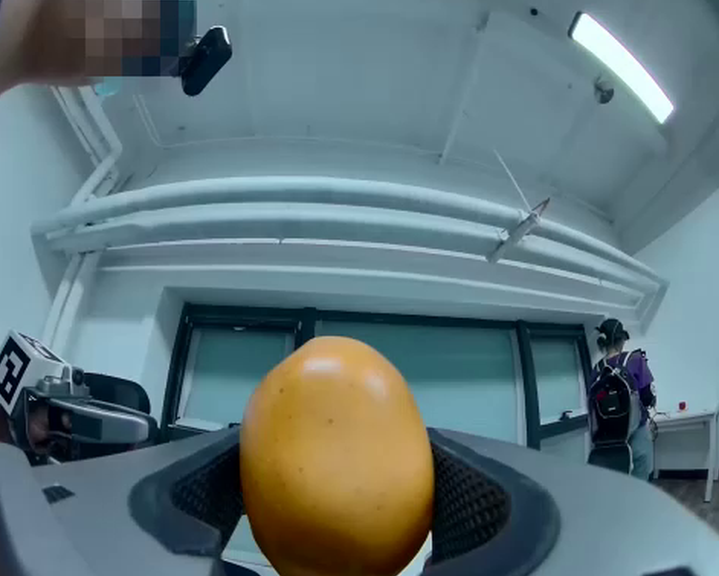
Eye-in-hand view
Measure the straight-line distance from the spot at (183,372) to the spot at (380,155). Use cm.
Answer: 234.4cm
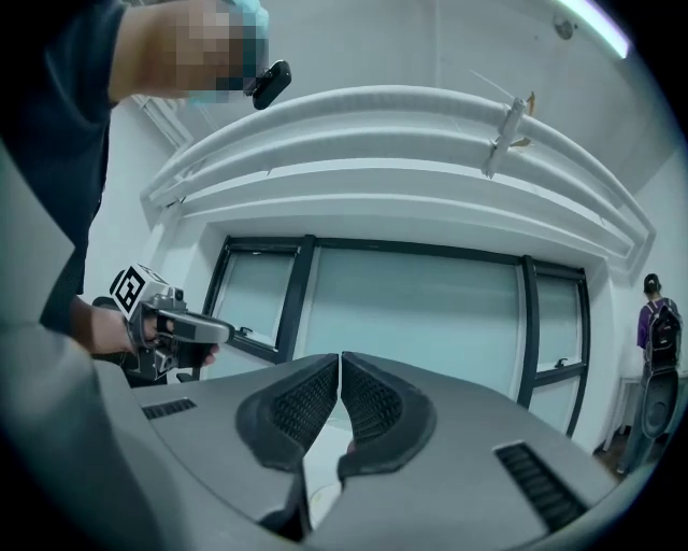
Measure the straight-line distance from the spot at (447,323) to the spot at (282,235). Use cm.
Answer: 142.0cm
